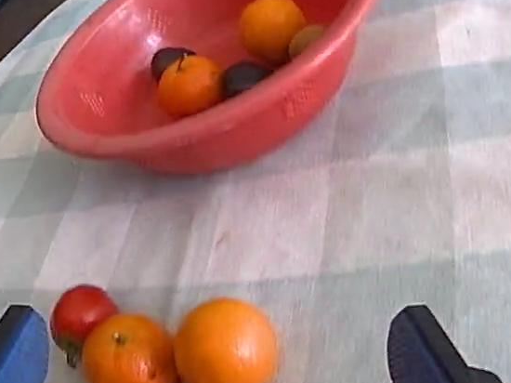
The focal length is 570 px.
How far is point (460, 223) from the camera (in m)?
0.200
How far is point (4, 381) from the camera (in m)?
0.088
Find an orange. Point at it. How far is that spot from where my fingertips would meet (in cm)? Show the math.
Where the fingertips would meet: at (218, 322), depth ~ 12.9 cm
Orange: at (227, 348), depth ~ 18.3 cm
Forward = object depth - fingertip depth = 18.3 - 12.9 = 5.4 cm
Right of the fingertips ~ 0.3 cm
Down from the fingertips ~ 2.4 cm
Total distance = sqrt(forward**2 + right**2 + down**2) = sqrt(5.4**2 + 0.3**2 + 2.4**2) = 5.9 cm
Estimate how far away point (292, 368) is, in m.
0.196
